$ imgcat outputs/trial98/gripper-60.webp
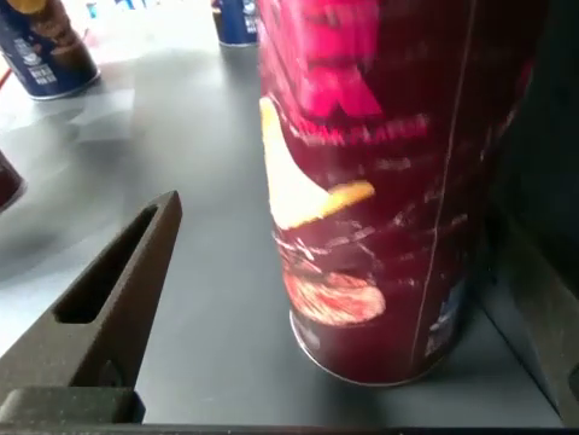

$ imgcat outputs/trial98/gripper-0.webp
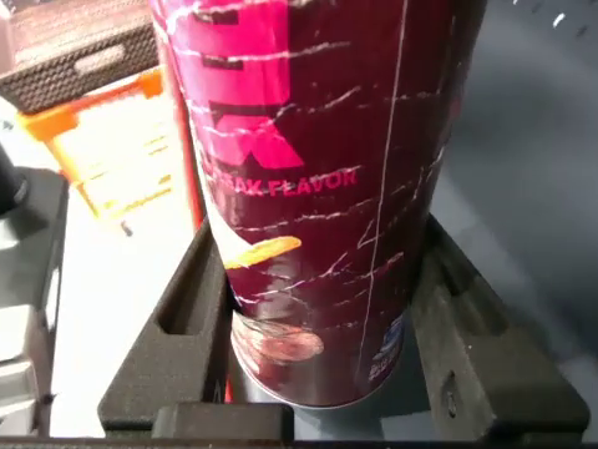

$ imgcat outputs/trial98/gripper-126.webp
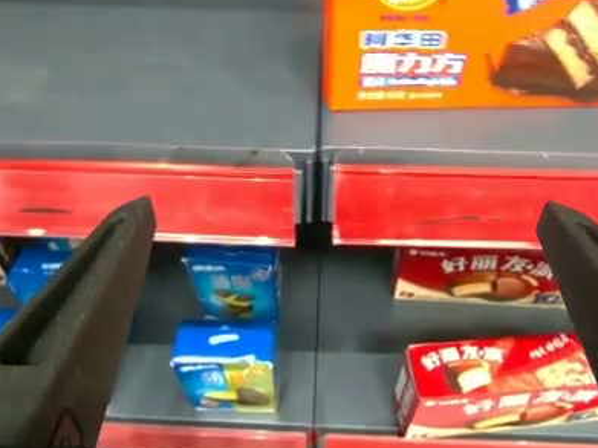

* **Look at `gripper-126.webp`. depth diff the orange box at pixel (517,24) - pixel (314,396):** -14.0 inches
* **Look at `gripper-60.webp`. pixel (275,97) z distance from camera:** 2.9 inches
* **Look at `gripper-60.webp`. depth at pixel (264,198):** 9.0 inches
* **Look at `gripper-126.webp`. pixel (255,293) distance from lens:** 23.0 inches
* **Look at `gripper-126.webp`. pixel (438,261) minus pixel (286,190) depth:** 13.3 inches
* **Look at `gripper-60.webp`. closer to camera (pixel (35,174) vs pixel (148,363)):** pixel (148,363)
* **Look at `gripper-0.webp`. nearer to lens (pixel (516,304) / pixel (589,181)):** pixel (516,304)
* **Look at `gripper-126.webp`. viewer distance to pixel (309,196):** 9.9 inches
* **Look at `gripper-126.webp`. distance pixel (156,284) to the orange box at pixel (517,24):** 21.7 inches
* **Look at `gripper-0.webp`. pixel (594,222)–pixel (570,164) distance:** 1.7 inches
